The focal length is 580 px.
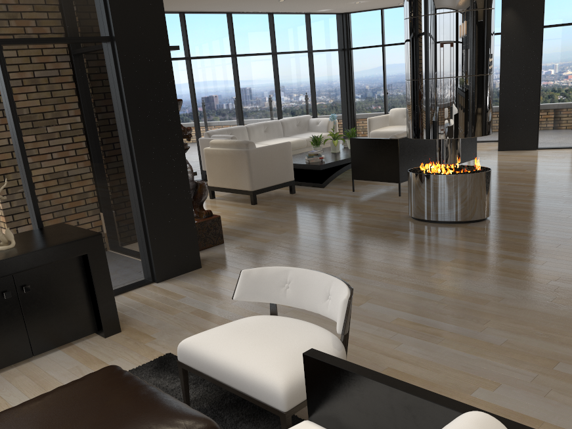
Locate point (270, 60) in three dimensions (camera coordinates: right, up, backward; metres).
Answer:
(-0.28, 2.86, -11.18)

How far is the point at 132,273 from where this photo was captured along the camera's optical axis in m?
5.06

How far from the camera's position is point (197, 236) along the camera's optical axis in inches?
234

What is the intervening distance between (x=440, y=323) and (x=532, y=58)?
7.75 meters

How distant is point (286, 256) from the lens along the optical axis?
5547mm

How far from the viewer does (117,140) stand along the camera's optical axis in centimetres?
485

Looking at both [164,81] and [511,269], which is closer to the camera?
[511,269]

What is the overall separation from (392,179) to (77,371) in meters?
5.11

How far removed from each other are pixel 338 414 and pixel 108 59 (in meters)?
3.76

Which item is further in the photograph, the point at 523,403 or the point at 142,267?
the point at 142,267

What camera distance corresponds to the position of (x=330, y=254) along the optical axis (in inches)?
216

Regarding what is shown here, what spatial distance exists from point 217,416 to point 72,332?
155 centimetres

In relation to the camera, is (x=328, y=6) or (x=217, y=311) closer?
(x=217, y=311)

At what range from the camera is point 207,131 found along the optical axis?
10326 millimetres

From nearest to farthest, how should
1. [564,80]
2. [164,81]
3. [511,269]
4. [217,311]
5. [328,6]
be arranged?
[217,311] < [511,269] < [164,81] < [564,80] < [328,6]

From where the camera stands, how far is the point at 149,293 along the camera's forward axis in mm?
4872

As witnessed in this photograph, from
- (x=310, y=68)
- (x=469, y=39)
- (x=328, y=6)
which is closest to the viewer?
(x=469, y=39)

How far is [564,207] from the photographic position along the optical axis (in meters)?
6.36

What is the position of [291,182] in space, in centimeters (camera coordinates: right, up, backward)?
(8, 45, -839)

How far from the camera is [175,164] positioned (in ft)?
16.8

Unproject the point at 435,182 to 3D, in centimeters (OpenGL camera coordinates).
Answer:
(157, 33, -610)

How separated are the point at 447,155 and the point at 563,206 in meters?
1.52

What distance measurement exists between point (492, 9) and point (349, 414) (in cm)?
495
